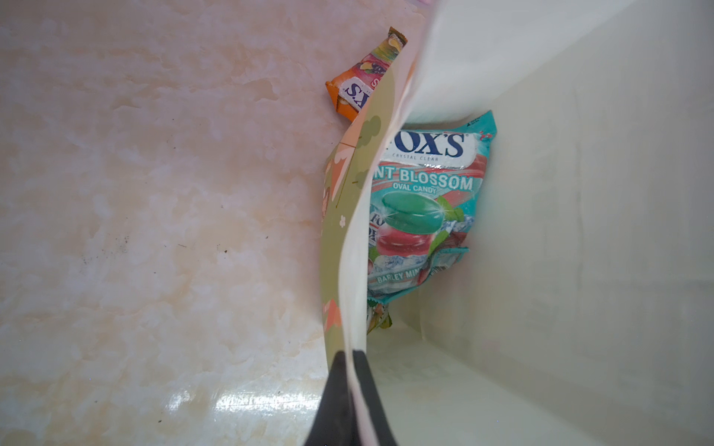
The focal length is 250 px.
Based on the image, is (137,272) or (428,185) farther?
(137,272)

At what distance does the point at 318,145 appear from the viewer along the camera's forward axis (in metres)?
0.33

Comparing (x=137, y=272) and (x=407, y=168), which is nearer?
(x=407, y=168)

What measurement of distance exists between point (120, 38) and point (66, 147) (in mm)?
127

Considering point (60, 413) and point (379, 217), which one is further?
point (60, 413)

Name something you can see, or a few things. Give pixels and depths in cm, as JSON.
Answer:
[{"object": "teal snack", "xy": [425, 200], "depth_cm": 19.2}]

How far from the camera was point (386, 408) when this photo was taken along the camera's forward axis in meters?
0.17

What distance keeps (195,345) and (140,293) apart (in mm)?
74

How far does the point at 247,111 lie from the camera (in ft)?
1.00

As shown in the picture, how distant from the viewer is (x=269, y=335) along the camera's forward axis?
0.928 ft

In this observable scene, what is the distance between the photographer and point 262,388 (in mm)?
274

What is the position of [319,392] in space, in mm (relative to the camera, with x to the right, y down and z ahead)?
(-37, 187, 291)

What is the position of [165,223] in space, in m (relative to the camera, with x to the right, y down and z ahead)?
(-0.198, 0.002, 0.267)

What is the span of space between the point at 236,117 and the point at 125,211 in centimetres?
15.1

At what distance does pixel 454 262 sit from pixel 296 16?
1.167ft

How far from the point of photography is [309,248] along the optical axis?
307 millimetres

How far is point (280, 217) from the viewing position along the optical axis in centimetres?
30.1

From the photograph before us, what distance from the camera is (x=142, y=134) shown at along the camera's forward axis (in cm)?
27.0
